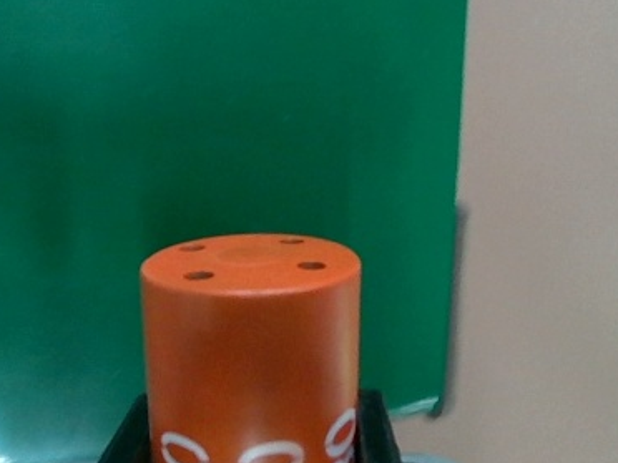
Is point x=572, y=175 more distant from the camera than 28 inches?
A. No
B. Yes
A. No
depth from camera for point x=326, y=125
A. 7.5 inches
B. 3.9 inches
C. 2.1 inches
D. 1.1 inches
A. 7.5 inches
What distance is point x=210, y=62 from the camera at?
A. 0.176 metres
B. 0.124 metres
A. 0.176 metres
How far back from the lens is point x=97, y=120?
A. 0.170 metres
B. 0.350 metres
A. 0.170 metres
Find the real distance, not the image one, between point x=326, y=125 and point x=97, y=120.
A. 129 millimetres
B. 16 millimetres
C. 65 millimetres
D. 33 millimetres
C. 65 millimetres
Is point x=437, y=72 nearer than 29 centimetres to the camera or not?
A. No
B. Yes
B. Yes
